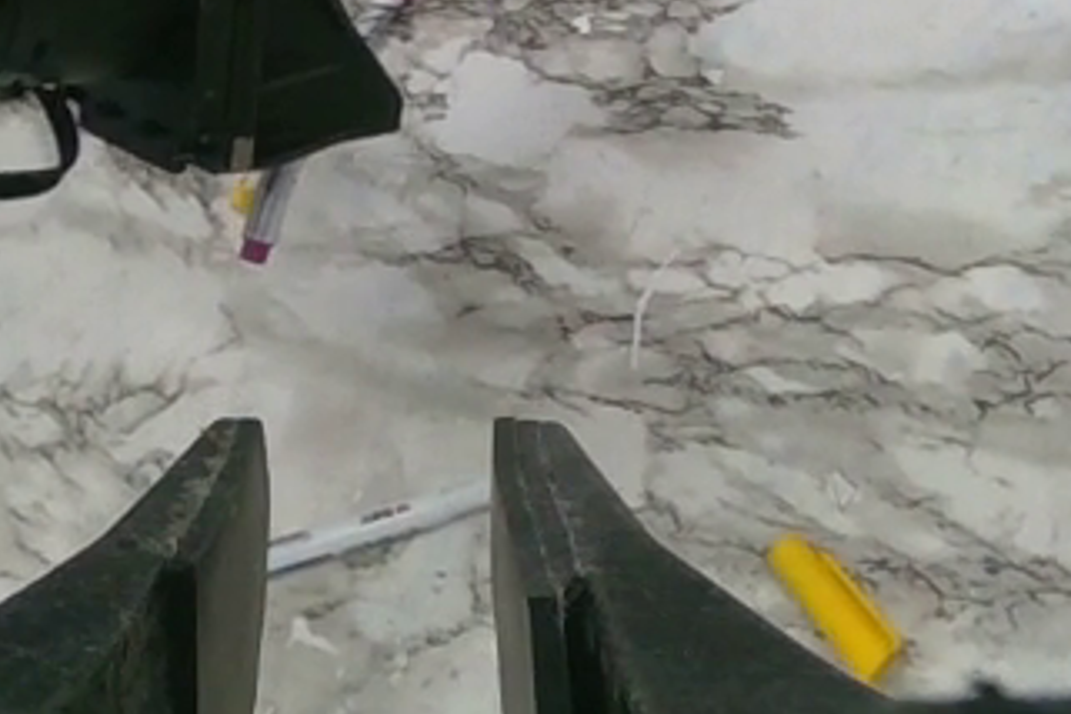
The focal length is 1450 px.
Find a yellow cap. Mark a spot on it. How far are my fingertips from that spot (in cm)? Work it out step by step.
Where the fingertips would meet: pixel (384, 449), depth ≈ 14.9 cm
Yellow cap: pixel (809, 575), depth ≈ 36.5 cm
Forward = object depth − fingertip depth = 36.5 − 14.9 = 21.6 cm
Right of the fingertips ≈ 9.7 cm
Down from the fingertips ≈ 5.9 cm
Distance = √(forward² + right² + down²) = √(21.6² + 9.7² + 5.9²) = 24.4 cm
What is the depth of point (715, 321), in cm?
42.1
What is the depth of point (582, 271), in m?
0.447
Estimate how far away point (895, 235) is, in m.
0.412
